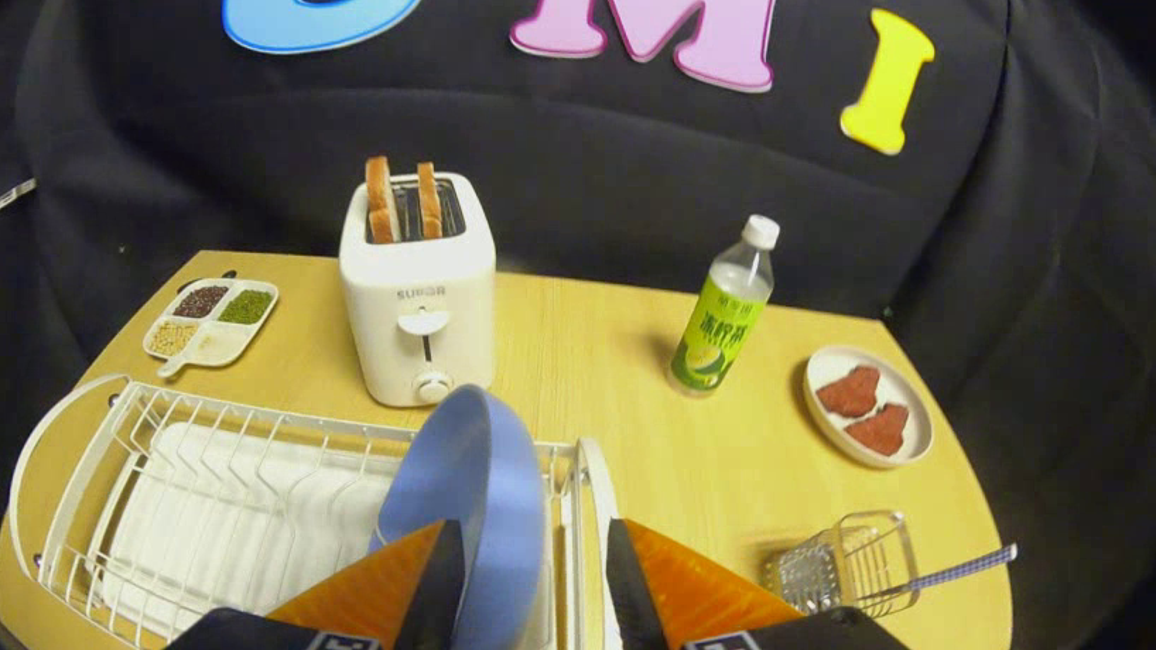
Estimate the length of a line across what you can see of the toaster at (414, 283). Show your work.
True size ≈ 11.1 cm
Edge pixels: (342, 283), (495, 283)
Size in pixels = 495 - 342 = 153 px
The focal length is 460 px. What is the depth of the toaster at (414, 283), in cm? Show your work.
Distance from the camera = focal length * true size / size in pixels = 460 * 11.1 / 153 = 33.4 cm
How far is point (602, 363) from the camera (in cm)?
48.7
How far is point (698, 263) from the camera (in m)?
0.669
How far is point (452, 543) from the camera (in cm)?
12.8
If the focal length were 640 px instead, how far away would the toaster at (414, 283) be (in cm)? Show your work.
Distance from the camera = focal length * true size / size in pixels = 640 * 11.1 / 153 = 46.4 cm
